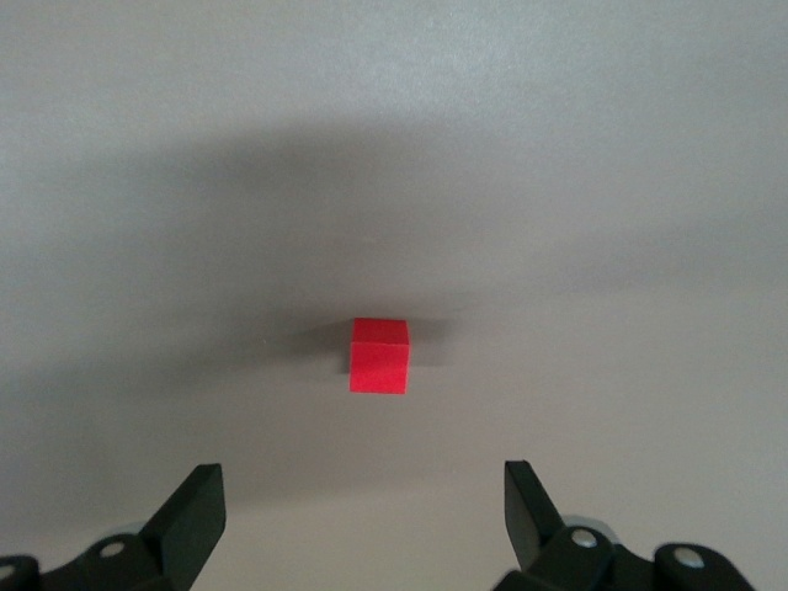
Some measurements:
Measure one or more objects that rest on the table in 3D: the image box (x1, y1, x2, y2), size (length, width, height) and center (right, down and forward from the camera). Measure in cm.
1. red cube: [350, 318, 410, 394]; [3.8, 3.4, 3.4]; [-0.9, 3.5, 30.0] cm

